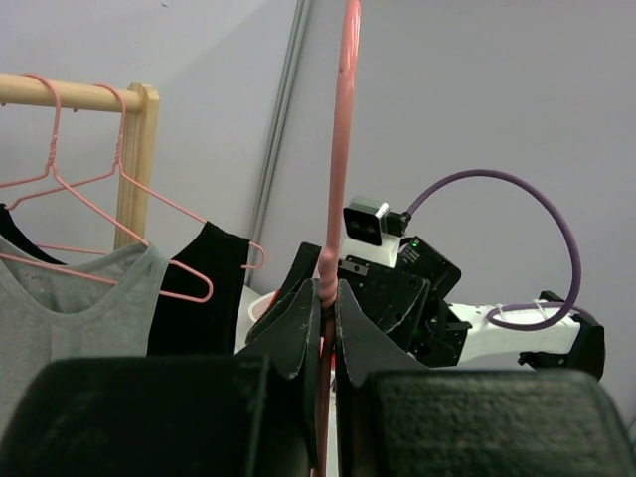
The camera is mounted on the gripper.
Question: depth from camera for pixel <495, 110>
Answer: 81.0 cm.

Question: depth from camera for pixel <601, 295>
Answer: 77.3 cm.

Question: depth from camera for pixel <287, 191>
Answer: 112.6 cm.

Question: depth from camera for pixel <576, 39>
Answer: 71.8 cm.

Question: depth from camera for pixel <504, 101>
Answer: 79.8 cm.

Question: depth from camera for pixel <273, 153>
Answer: 110.5 cm.

